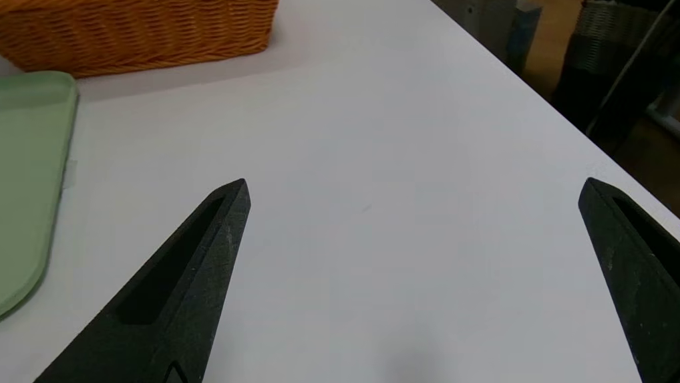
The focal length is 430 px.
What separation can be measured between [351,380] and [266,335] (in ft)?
0.170

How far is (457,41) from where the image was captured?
0.474 metres

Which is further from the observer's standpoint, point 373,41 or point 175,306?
point 373,41

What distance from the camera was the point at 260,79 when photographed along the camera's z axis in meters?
0.421

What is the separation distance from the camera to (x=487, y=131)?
35.5 cm

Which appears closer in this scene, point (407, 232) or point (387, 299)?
point (387, 299)

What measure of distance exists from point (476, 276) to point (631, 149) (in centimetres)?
154.1

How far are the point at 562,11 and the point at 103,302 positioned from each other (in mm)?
2607

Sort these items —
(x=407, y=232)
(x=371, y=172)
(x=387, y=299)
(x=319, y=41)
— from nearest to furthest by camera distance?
(x=387, y=299) < (x=407, y=232) < (x=371, y=172) < (x=319, y=41)

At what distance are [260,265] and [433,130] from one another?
0.599 ft

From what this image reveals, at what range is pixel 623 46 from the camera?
1.311 metres

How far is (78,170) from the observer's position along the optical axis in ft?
1.099

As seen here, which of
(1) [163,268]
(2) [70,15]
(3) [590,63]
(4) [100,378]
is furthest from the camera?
(3) [590,63]

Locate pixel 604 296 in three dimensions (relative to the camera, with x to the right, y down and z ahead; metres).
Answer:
(0.155, 0.061, 0.238)

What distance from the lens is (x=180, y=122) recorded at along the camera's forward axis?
14.79 inches

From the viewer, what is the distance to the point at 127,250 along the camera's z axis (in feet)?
0.913

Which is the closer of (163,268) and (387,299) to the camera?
(163,268)

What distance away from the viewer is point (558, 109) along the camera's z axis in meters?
1.566

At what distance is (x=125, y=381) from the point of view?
0.210ft

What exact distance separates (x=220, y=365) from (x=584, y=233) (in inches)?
9.28

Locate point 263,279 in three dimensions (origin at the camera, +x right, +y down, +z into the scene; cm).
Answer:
(-4.5, 5.2, 25.9)

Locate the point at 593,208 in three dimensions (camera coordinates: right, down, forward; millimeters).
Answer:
(66, 4, 108)

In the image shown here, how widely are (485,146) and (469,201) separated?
0.220 ft
